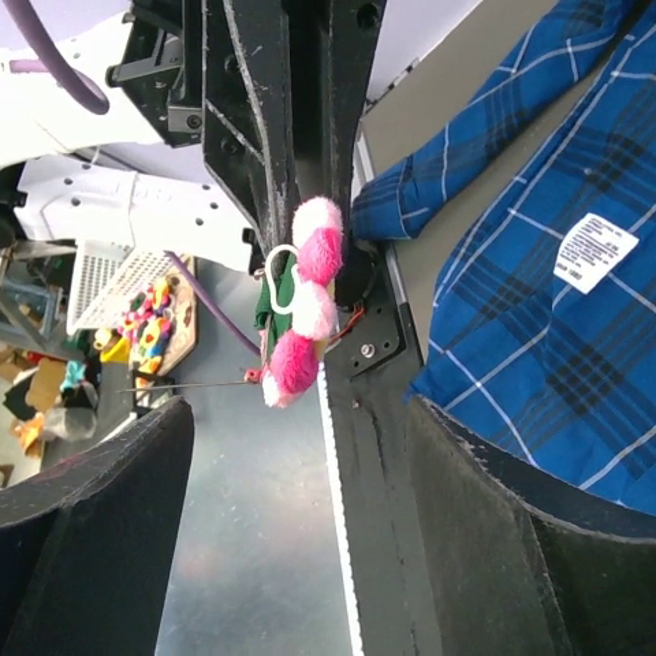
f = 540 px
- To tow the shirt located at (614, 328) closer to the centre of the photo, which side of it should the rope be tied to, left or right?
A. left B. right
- A
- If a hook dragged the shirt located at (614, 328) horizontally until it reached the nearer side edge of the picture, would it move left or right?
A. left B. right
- B
